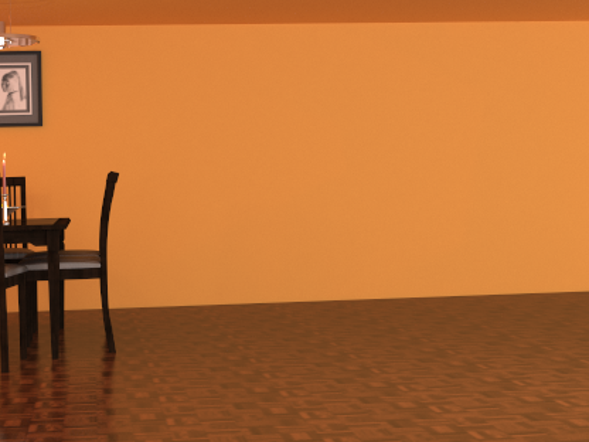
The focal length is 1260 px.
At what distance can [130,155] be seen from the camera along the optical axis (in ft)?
24.9

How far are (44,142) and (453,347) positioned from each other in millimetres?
3127

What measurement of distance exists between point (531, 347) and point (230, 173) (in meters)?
2.75

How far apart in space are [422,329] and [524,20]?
8.55 ft

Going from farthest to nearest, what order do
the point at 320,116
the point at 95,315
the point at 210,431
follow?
the point at 320,116, the point at 95,315, the point at 210,431

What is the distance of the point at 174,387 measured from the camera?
4.58m

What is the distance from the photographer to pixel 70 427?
3.86 m

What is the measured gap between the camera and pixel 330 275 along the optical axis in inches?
307

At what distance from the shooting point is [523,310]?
6.96 metres

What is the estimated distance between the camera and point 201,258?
7.67 metres

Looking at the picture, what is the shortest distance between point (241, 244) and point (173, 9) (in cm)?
157

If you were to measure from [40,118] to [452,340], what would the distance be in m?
3.04

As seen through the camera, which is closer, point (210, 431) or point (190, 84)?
point (210, 431)

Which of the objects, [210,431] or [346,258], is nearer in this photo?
[210,431]

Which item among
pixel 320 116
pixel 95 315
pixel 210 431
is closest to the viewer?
pixel 210 431

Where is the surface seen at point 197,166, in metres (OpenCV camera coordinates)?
(-0.59, -0.33, 7.65)

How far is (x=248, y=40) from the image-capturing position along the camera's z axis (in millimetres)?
7681

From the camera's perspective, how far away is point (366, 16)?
748cm

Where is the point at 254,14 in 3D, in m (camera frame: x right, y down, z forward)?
(-0.23, -1.20, 7.26)

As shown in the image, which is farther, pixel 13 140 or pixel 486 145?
pixel 486 145

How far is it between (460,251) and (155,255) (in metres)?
1.91

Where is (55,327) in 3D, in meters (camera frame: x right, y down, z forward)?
(-1.02, 0.46, 5.38)

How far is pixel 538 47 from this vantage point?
7.98 m
